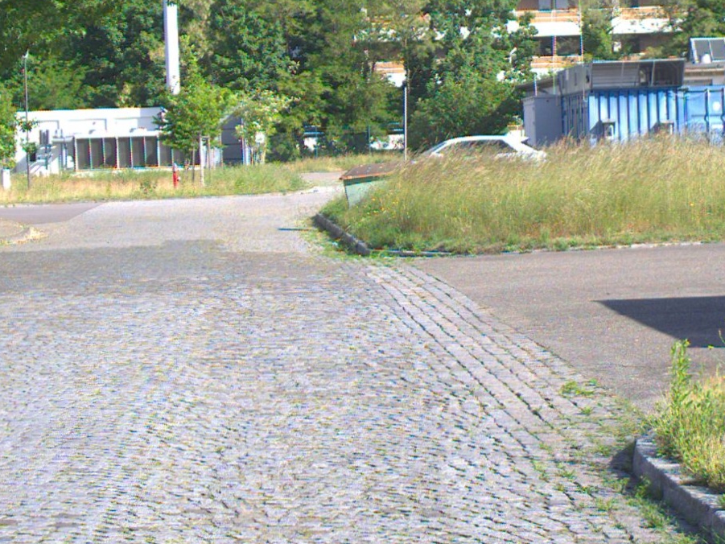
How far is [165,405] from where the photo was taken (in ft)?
52.1

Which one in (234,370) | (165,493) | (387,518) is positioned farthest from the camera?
(234,370)

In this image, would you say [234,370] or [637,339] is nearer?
[234,370]

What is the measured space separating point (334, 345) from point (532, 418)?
5.26 meters

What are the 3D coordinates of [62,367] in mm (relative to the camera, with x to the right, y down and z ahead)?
(-2048, 645, 18800)

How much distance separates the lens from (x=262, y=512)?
1152 centimetres

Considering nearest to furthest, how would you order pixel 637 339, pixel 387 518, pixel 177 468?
pixel 387 518 < pixel 177 468 < pixel 637 339

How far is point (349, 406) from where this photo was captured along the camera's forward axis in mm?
16055

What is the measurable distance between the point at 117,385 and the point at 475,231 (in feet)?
68.5

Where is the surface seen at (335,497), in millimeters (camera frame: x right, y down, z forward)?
(-118, 963, 11898)

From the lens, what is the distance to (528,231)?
1463 inches

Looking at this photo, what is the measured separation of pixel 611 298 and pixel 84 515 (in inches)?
563

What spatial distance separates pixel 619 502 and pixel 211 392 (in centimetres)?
532

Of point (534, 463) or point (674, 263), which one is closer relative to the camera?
point (534, 463)

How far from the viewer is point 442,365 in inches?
735

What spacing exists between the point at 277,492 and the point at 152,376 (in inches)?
234

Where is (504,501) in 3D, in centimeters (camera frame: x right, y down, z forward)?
(61, 97, 1184)

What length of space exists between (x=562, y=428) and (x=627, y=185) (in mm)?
22663

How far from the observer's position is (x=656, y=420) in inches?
590

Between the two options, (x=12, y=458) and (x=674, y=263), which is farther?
(x=674, y=263)

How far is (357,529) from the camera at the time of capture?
11035mm

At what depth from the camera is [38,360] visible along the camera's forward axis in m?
19.6

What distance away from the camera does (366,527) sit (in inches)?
434
